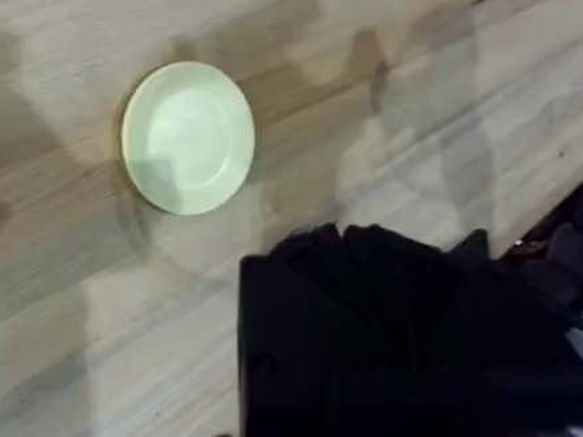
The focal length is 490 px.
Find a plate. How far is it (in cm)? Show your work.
Pixel: (189, 137)
Edges: (187, 61), (187, 215)
Apparent size = 215 - 61 = 154 px
Physical size ≈ 11.6 cm
Distance from the camera = focal length · physical size / apparent size = 490 · 11.6 / 154 = 36.9 cm
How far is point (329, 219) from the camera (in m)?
0.478
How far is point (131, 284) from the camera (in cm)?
36.4
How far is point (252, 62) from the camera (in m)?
0.403
